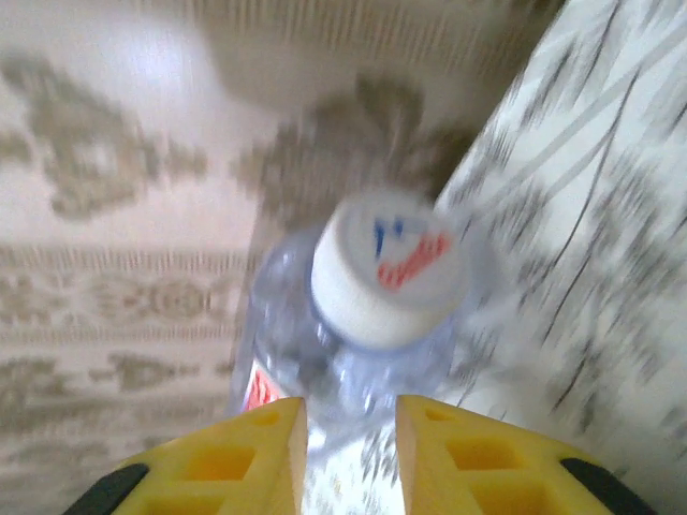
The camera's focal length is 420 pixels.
the bottle from gripper fingertips (centimeters) ... 4
gap fingertips the white cap (centimeters) ... 3
